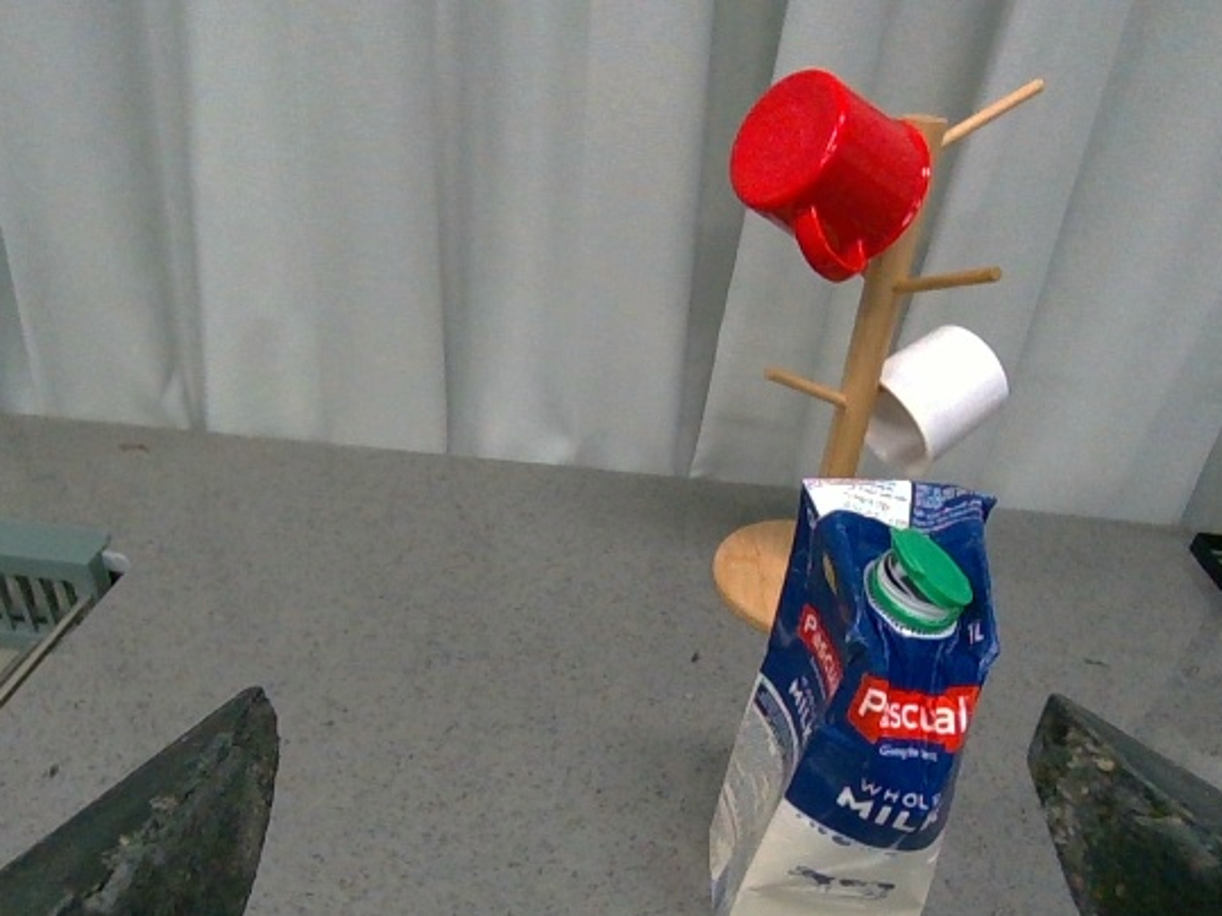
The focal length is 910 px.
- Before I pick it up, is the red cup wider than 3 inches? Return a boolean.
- true
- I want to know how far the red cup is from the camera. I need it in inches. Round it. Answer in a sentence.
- Its depth is about 16 inches.
